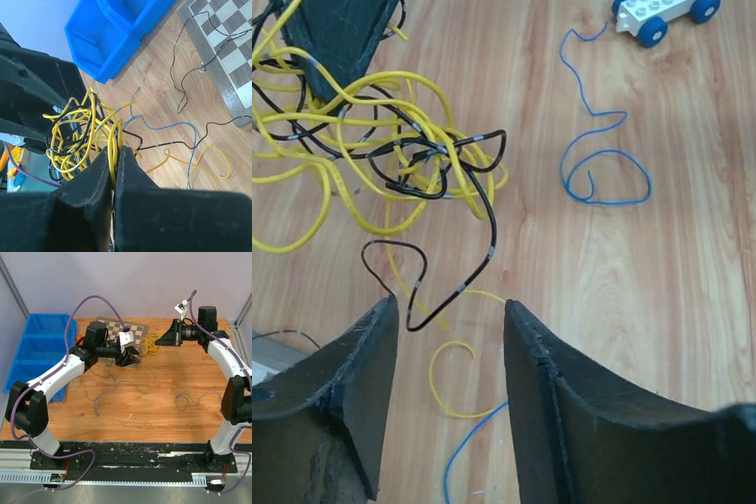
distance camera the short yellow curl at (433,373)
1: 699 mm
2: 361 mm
2
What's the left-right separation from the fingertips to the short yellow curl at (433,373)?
15 mm left
